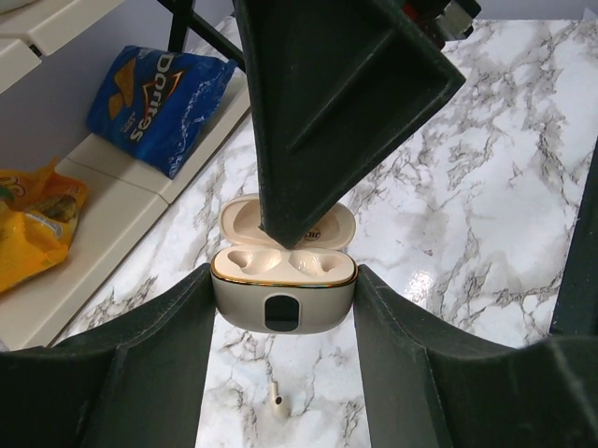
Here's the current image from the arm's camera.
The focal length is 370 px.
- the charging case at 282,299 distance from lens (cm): 13
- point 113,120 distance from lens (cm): 57
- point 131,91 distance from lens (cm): 56
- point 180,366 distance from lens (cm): 10
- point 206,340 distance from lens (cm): 13
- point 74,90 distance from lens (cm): 59
